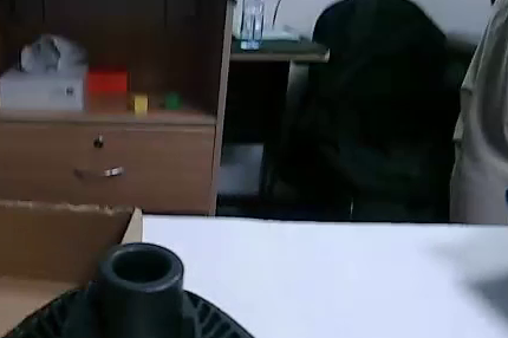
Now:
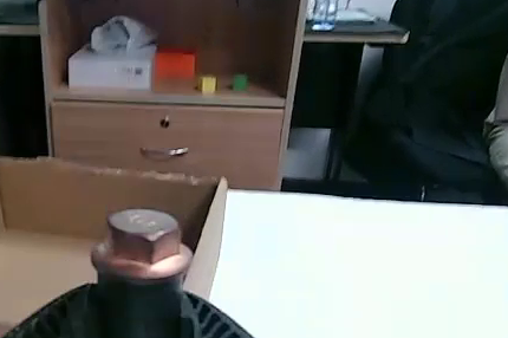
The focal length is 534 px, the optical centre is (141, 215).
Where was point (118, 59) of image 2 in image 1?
[49, 79]
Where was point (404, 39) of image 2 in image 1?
[326, 57]
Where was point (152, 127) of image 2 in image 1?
[86, 147]
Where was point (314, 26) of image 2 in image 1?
[242, 45]
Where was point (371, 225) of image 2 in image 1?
[292, 246]
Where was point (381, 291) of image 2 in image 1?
[301, 315]
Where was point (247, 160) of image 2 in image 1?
[182, 177]
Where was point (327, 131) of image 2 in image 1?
[261, 146]
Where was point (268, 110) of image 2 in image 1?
[200, 128]
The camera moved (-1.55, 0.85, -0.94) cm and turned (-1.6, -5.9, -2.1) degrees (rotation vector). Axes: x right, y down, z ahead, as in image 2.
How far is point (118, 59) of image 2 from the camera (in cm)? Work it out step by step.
Same point in image 1: (49, 79)
Lens distortion: small
With the camera's turn undone = (49, 79) rotated by (1.6, 5.9, 2.1) degrees = (110, 62)
Disparity in x = 110 - 118 = -8 px, too small to triangulate
Estimated depth ≈ 96.8 cm
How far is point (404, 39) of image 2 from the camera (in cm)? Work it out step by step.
Same point in image 1: (326, 57)
Lens distortion: small
With the camera's turn undone = (326, 57) rotated by (1.6, 5.9, 2.1) degrees = (398, 42)
Disparity in x = 398 - 404 = -6 px, too small to triangulate
Estimated depth ≈ 112.9 cm
